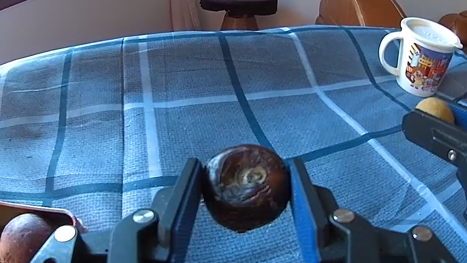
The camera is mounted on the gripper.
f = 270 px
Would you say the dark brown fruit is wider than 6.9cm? No
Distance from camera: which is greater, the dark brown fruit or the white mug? The white mug
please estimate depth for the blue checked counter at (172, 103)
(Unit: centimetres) 28.8cm
